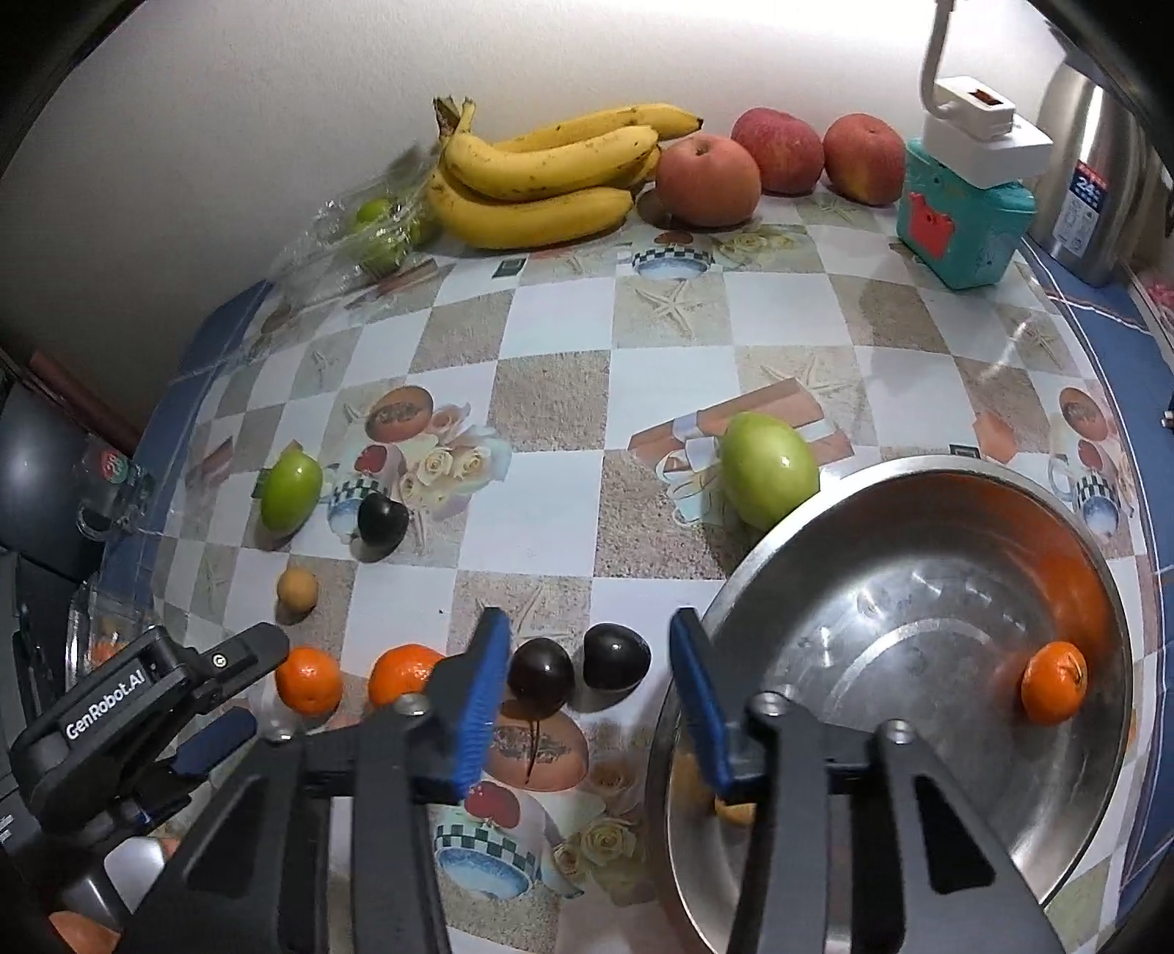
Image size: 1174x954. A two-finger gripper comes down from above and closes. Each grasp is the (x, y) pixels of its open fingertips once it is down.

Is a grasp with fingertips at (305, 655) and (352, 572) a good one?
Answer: No

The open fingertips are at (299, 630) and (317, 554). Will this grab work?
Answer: Yes

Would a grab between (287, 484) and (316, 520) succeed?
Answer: Yes

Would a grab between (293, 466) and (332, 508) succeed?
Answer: Yes

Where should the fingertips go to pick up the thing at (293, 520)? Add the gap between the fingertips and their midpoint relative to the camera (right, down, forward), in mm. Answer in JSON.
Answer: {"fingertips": [[269, 544], [336, 456]], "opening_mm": 77, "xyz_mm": [-182, -2, 247]}

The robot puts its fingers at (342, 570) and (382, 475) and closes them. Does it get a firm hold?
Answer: No

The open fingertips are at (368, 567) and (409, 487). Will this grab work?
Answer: Yes

